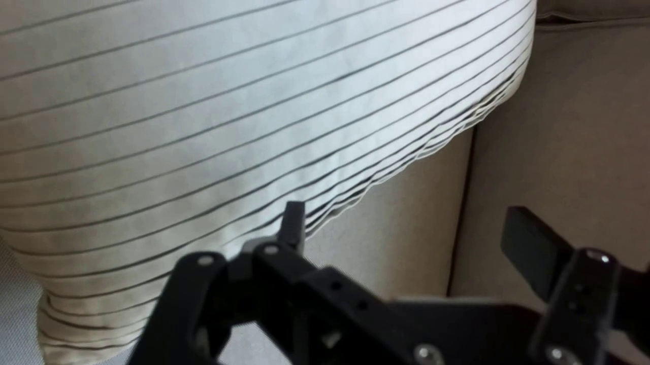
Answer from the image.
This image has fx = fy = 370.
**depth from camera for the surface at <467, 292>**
around 45.0 centimetres

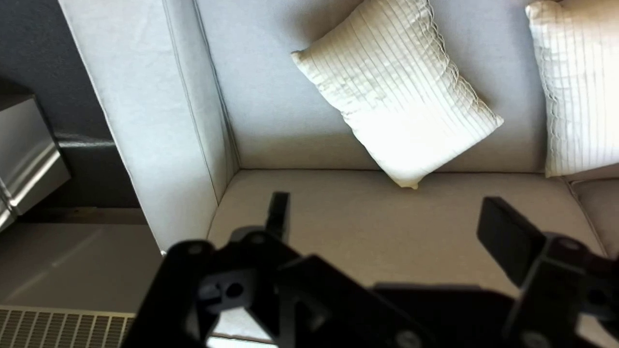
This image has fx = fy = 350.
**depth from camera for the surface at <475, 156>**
around 88.4 centimetres

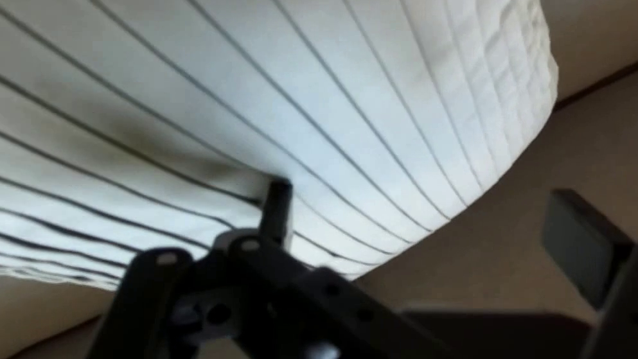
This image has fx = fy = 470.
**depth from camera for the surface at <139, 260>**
around 10.7 centimetres

